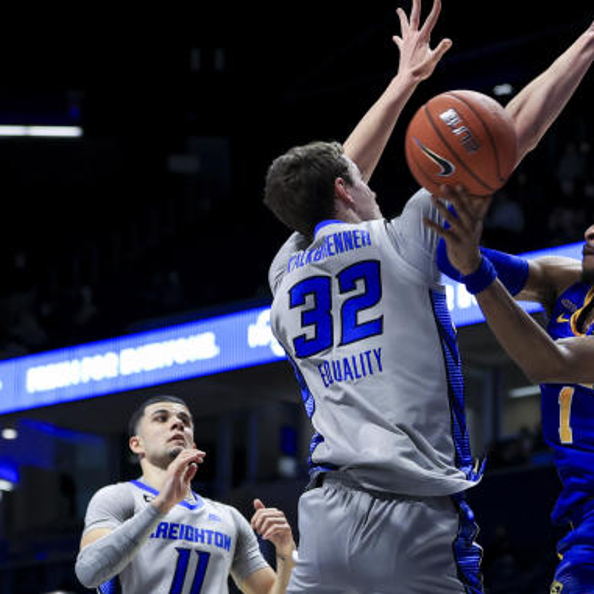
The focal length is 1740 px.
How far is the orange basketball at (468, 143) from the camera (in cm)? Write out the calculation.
Edges: (404, 143), (518, 143)
True span ≈ 28.7 cm
Span in pixels = 518 − 404 = 114 px
Distance = focal length × true span ÷ span in pixels = 1740 × 28.7 ÷ 114 = 438.1 cm
